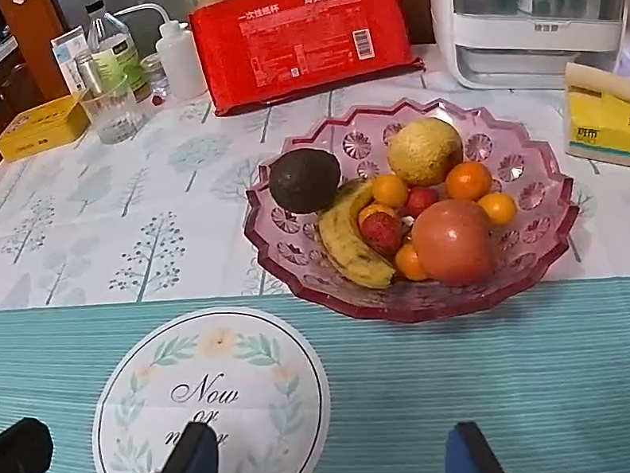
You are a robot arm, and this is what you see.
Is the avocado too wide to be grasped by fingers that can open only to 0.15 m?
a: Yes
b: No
b

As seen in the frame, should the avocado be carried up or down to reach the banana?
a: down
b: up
a

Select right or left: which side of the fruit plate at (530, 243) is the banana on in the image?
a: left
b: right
a

